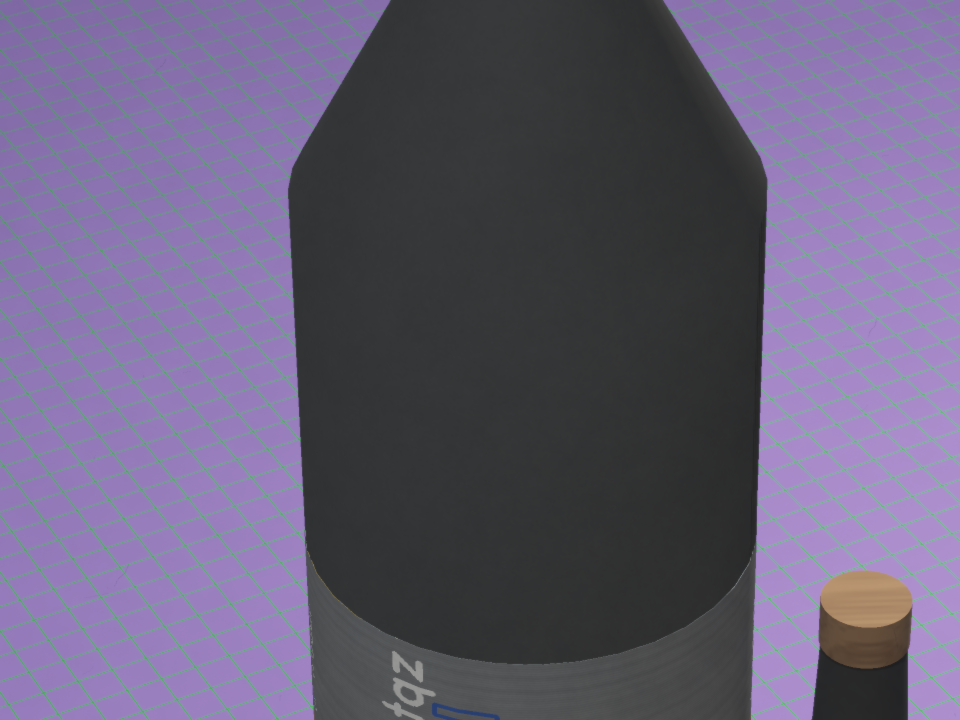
The distance from the camera to the point at (295, 617) is 1.65 metres.
Of the point at (3, 700) and the point at (484, 607), the one nearer the lens is the point at (484, 607).
Seen from the camera, the point at (335, 625) lies at a depth of 0.75 metres.
Seen from the camera, the point at (554, 370) lies at a depth of 0.69 metres.
From where the picture was taken, the point at (401, 639) is about 0.74 metres away.
Taking depth into account, the point at (3, 700) and the point at (484, 607) are 0.91 metres apart.
In this image, the depth of the point at (538, 156) is roughly 0.68 metres.
